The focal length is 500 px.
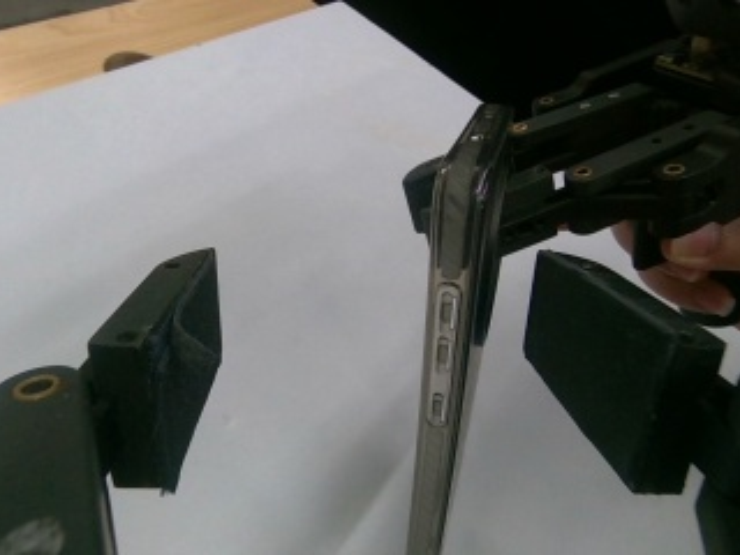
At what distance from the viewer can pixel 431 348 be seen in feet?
0.40

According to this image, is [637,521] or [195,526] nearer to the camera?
[195,526]

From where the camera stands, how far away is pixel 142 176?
1.018 feet

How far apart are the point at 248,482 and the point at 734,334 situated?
1.303 ft

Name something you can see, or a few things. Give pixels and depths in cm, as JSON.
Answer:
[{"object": "case", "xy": [447, 348], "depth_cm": 12.0}]

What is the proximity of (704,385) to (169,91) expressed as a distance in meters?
0.38

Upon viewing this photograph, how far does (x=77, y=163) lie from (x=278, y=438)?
21.1 cm

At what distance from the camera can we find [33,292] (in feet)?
0.80

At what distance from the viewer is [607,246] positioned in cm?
43.1

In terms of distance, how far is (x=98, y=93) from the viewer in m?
0.34

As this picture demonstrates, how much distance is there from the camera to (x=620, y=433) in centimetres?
8.3

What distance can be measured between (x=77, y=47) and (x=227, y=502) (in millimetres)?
378

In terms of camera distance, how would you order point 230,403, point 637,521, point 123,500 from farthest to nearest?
1. point 637,521
2. point 230,403
3. point 123,500

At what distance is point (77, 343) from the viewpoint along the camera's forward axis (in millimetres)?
237

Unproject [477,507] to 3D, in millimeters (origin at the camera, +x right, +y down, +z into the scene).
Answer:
(55, 120, 267)

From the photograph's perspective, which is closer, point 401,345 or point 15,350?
point 15,350

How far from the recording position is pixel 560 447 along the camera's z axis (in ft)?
1.01

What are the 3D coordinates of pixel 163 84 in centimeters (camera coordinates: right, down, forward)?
(-15.7, -14.7, 36.7)
